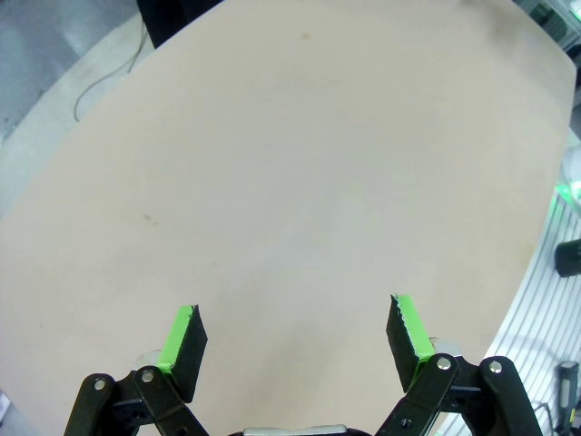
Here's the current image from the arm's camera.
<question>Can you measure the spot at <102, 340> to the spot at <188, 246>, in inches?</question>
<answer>approx 6.0in</answer>
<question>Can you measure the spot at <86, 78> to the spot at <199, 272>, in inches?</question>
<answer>approx 66.6in</answer>
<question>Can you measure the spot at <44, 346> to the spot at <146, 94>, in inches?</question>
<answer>approx 13.9in</answer>
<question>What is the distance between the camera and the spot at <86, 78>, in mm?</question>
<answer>About 1422mm from the camera.</answer>
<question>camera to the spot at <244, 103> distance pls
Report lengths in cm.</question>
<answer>Maybe 40.1cm.</answer>
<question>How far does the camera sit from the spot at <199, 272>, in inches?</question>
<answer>Approximately 13.7in.</answer>
